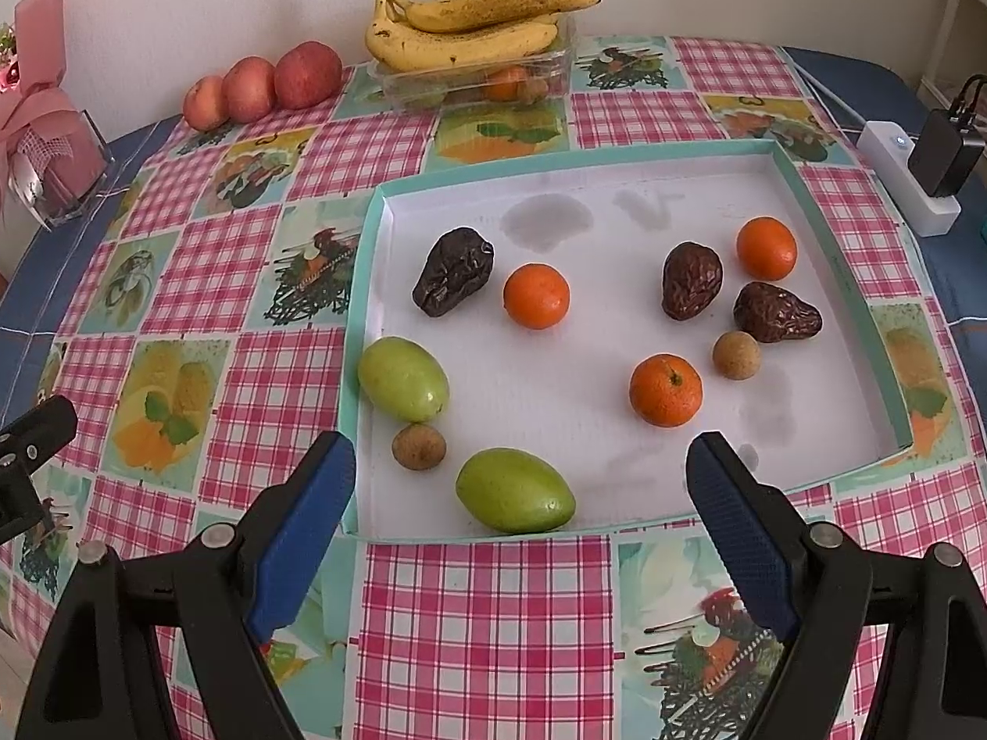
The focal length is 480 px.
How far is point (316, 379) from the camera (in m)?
0.281
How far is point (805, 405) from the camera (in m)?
0.231
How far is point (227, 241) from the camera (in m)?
0.365
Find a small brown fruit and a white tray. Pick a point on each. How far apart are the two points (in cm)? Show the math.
Small brown fruit: pixel (417, 447), depth ≈ 23.1 cm
White tray: pixel (821, 412), depth ≈ 22.7 cm
Offset across the image ≈ 22.2 cm
Depth offset = 23.1 - 22.7 = 0.4 cm
Straight-line distance = √(offset across the image² + depth offset²) = √(22.2² + 0.4²) = 22.2 cm
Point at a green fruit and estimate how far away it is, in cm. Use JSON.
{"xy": [509, 489], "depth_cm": 19.8}
